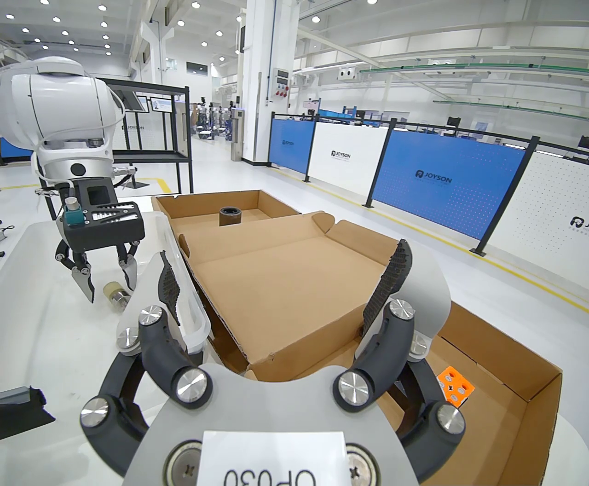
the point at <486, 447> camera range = 0.20 metres
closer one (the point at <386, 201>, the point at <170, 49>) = the point at <386, 201>
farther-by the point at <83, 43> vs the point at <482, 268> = 2.76 metres
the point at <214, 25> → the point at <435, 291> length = 7.29 metres
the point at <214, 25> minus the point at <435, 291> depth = 4.96 metres
